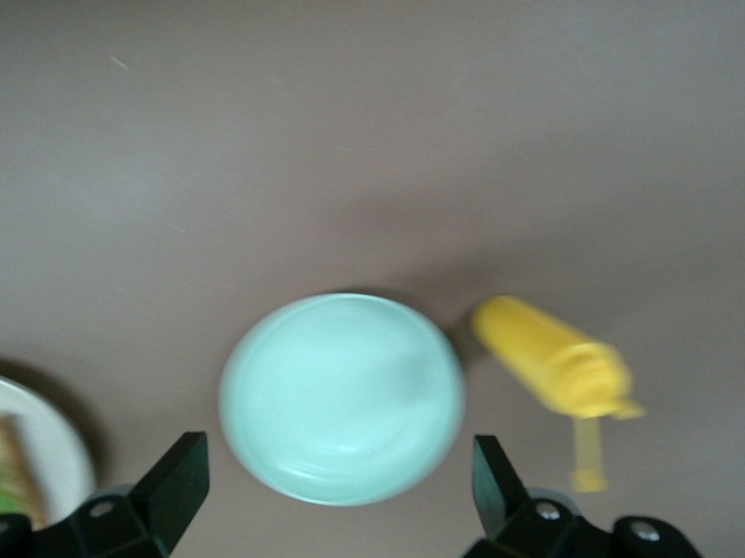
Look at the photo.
[request] Is the hand placed to the left of the yellow squeeze bottle? (Y/N)
[reply] Y.
[request] The yellow squeeze bottle stays put; to reach it, must the mint-green plate at x=342, y=400 move farther from the camera or closer to it?
[reply] Closer.
[request] If the mint-green plate at x=342, y=400 were picked up and set down at the yellow squeeze bottle, which way would it have moved across the image: left or right?
[reply] Right.
